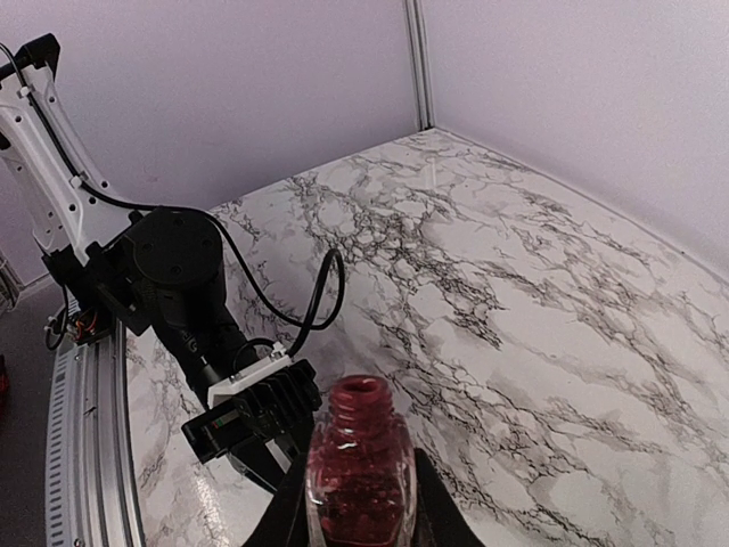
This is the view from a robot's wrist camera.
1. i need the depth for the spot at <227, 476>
Around 30.6 cm.
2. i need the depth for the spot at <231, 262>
Around 56.4 cm.
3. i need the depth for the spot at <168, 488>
Around 29.9 cm.
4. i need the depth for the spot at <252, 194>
Around 73.5 cm.
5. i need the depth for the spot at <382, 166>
Around 73.0 cm.
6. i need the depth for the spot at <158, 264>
Around 21.5 cm.
